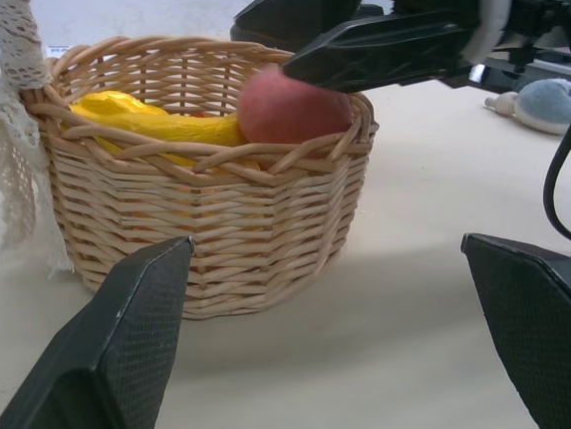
sensor-to-point at (x=20, y=268) distance (millimeters): 227
farthest of the point at (x=338, y=75) and the yellow banana at (x=155, y=128): yellow banana at (x=155, y=128)
the point at (x=517, y=369) distance from the pink-red peach at (x=288, y=107) (millimeters): 151
camera-to-point at (x=33, y=87) distance (millimeters): 168
the point at (x=297, y=123) depth from viewpoint (millimeters): 197
front-most of the pink-red peach at (x=288, y=107), the point at (x=517, y=369): point at (x=517, y=369)
farthest of the point at (x=258, y=116) and the point at (x=406, y=79): point at (x=258, y=116)
